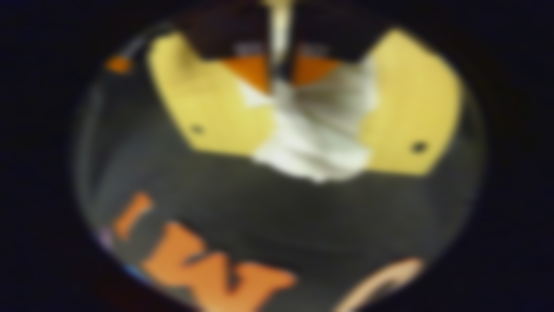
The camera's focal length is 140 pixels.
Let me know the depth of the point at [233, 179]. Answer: 43.4 centimeters
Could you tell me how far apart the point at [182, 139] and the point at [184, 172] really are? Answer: 35.4 centimeters
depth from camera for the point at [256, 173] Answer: 44.7 centimeters
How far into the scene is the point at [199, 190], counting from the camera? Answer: 40.0 centimeters
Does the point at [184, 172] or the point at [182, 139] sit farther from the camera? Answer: The point at [182, 139]
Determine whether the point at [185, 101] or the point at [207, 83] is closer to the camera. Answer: The point at [207, 83]
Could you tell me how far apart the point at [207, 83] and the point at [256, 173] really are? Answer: 38.6 centimeters
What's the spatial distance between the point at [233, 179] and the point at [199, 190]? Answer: 13.0 centimeters
